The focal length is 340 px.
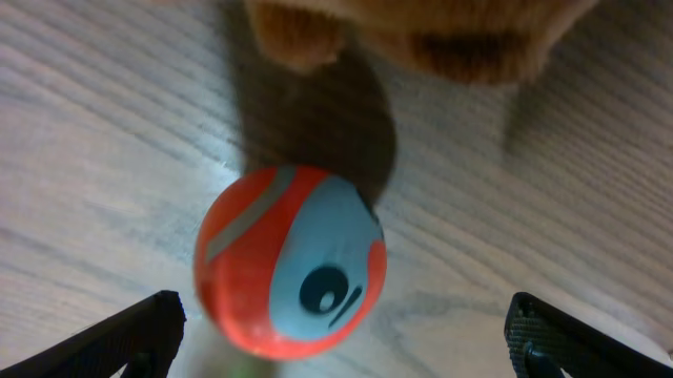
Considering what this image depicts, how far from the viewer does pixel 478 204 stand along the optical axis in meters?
0.132

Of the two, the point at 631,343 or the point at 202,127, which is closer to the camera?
the point at 202,127

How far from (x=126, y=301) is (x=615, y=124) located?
21.6 cm

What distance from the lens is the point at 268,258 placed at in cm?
8.0

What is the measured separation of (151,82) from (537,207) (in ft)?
0.483

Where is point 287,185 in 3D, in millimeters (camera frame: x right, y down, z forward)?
(-13, -1, 90)

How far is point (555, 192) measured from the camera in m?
0.129

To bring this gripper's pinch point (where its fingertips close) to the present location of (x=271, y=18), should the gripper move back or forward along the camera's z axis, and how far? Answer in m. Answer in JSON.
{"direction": "back", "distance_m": 0.026}

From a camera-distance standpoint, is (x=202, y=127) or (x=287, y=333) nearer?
(x=287, y=333)

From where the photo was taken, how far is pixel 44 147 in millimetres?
125

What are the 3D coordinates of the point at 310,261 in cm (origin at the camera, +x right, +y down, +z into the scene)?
(-0.7, 1.7, 8.0)

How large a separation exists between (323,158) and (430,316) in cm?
9.4

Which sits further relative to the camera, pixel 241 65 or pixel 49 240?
pixel 49 240

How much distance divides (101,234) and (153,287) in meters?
0.033

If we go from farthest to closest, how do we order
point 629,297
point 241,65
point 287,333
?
point 629,297 → point 241,65 → point 287,333

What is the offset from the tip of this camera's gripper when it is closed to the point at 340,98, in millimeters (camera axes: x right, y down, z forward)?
(1, -64, 19)

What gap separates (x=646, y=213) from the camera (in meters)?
0.132

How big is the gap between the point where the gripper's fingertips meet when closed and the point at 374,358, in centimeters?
10.0

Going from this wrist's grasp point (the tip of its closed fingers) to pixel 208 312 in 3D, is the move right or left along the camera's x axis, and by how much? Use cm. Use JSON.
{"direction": "left", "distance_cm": 3.5}

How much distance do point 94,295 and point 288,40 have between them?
159 millimetres

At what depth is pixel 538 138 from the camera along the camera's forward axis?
0.119 metres

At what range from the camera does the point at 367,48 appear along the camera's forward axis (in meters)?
0.107

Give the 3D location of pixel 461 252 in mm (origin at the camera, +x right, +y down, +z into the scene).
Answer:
(51, 26, 143)

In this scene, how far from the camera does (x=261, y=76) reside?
0.366 feet

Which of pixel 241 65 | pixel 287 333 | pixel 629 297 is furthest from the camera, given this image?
pixel 629 297

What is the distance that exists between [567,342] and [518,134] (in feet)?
0.236

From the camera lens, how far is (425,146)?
122mm
